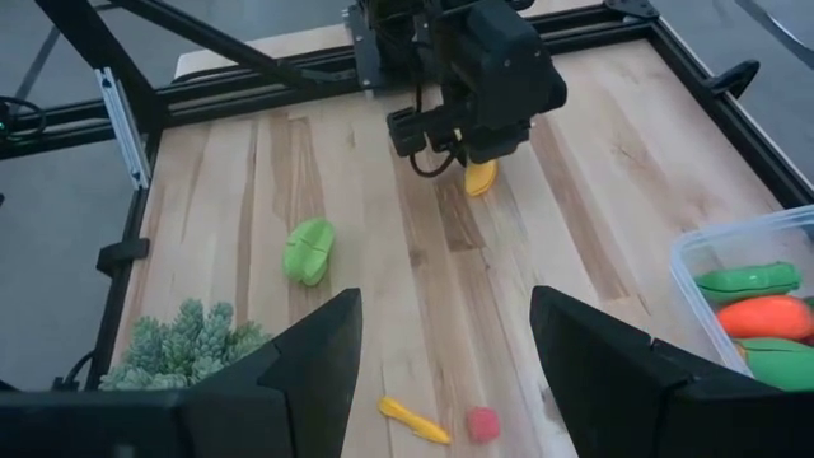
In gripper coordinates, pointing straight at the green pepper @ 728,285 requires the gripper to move down.
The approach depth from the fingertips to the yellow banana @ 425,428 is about 0.175 m.
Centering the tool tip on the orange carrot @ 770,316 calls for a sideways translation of 0.293 m to the right.
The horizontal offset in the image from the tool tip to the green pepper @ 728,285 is 0.278 m to the right.
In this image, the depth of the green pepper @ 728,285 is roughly 0.372 m.
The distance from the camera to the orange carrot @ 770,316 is 0.345 m.
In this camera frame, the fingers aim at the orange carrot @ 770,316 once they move down.
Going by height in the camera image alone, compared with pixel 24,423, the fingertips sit higher.
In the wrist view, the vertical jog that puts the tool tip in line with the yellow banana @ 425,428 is 0.225 m down.
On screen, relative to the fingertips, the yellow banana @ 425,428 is lower.
